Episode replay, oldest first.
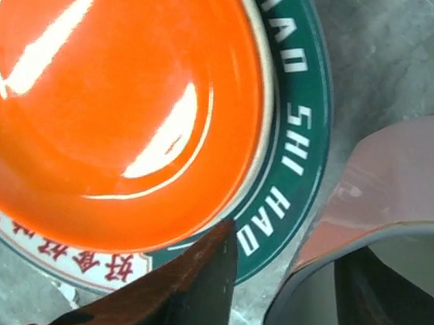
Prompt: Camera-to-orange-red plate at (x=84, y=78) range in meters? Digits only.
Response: 0.206

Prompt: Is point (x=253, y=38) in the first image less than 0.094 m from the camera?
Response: no

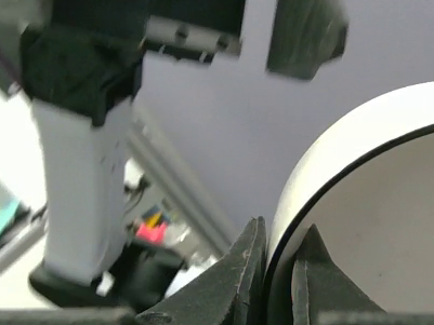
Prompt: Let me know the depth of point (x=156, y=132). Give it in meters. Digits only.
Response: 0.713

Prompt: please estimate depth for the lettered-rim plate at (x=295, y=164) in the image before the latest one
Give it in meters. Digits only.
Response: 0.184

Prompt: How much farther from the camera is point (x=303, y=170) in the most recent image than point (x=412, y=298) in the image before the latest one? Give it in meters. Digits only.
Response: 0.045

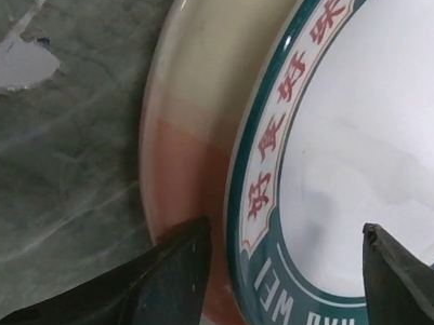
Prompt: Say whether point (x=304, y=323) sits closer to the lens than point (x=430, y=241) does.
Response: yes

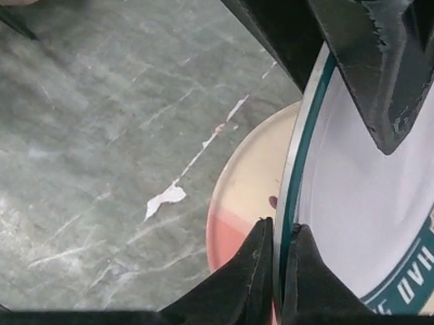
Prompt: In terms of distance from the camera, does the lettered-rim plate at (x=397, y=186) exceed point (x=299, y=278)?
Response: yes

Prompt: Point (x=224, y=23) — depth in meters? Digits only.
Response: 0.348

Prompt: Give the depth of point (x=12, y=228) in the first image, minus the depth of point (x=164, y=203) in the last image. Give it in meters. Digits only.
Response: -0.091

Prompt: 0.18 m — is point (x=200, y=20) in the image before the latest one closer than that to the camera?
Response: yes

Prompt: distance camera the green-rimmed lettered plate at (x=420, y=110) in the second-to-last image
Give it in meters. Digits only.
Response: 0.173

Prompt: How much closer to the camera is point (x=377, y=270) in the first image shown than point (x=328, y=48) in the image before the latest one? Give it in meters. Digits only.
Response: 0.041

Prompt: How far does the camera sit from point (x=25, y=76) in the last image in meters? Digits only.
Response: 0.344

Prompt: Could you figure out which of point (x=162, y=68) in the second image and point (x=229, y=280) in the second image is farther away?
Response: point (x=162, y=68) in the second image

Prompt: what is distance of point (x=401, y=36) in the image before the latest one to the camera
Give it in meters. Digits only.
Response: 0.151

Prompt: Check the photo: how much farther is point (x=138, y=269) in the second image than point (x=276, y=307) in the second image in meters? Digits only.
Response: 0.396

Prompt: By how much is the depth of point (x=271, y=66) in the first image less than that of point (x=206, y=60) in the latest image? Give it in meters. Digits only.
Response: 0.180

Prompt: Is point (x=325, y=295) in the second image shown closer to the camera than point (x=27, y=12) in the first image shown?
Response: yes

